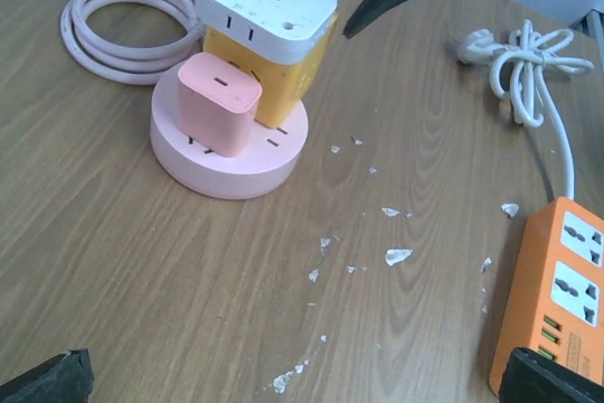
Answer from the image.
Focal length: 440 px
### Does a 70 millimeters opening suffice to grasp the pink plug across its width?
yes

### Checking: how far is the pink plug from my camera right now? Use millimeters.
226 millimeters

